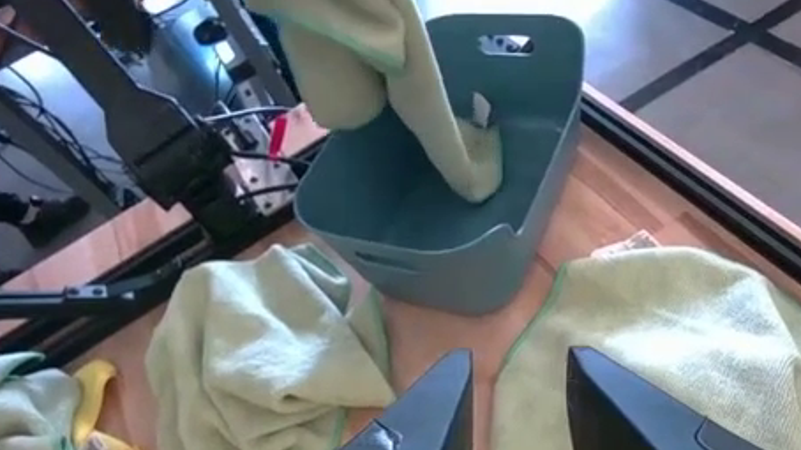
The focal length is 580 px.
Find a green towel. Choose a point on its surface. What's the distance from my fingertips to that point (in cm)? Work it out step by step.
Where the fingertips would meet: pixel (533, 380), depth ~ 10.9 cm
Green towel: pixel (267, 348), depth ~ 47.0 cm
Forward = object depth - fingertip depth = 47.0 - 10.9 = 36.1 cm
Right of the fingertips ~ -18.3 cm
Down from the fingertips ~ 3.5 cm
Total distance = sqrt(forward**2 + right**2 + down**2) = sqrt(36.1**2 + (-18.3)**2 + 3.5**2) = 40.6 cm
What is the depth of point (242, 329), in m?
0.486
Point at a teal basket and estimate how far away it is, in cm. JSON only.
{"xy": [471, 251], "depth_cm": 41.1}
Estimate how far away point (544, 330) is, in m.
0.482
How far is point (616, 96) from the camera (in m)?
1.772
